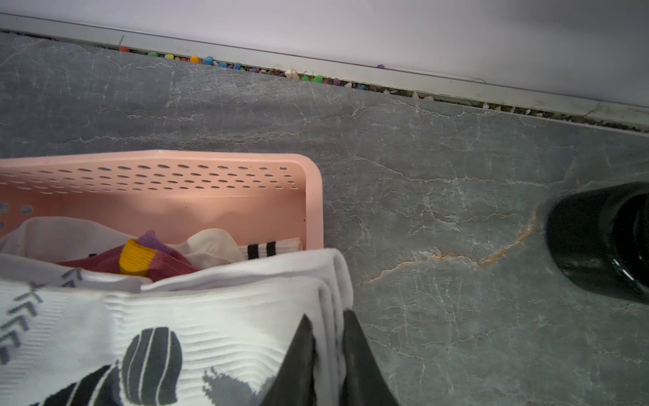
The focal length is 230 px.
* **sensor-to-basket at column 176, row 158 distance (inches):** 6
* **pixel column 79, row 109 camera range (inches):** 10
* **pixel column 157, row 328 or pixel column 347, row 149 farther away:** pixel column 347, row 149
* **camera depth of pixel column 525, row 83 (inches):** 9
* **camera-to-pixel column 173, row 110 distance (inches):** 10
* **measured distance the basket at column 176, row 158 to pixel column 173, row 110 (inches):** 5
